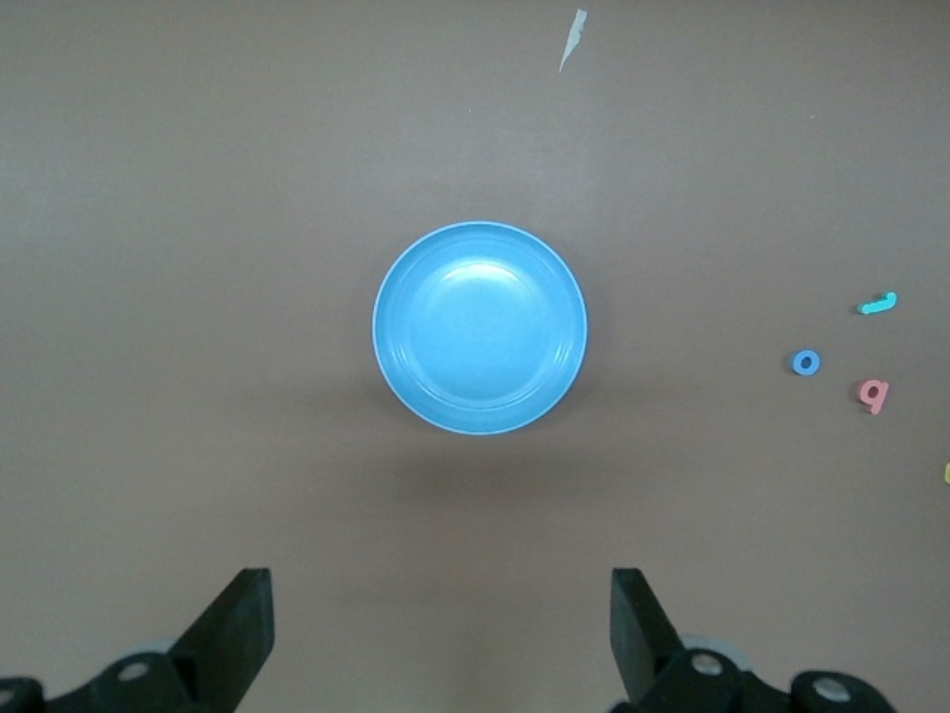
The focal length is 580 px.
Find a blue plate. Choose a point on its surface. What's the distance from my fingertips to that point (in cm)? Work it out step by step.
Where the fingertips would meet: pixel (443, 580), depth: about 16.4 cm
Blue plate: pixel (480, 318), depth: about 54.6 cm
Ahead = object depth - fingertip depth = 54.6 - 16.4 = 38.2 cm
Right of the fingertips: about 1.1 cm
Down from the fingertips: about -10.4 cm
Straight-line distance = sqrt(ahead^2 + right^2 + down^2) = sqrt(38.2^2 + 1.1^2 + (-10.4)^2) = 39.6 cm
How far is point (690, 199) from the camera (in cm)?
53.2
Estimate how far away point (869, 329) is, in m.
0.548
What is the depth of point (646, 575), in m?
0.593
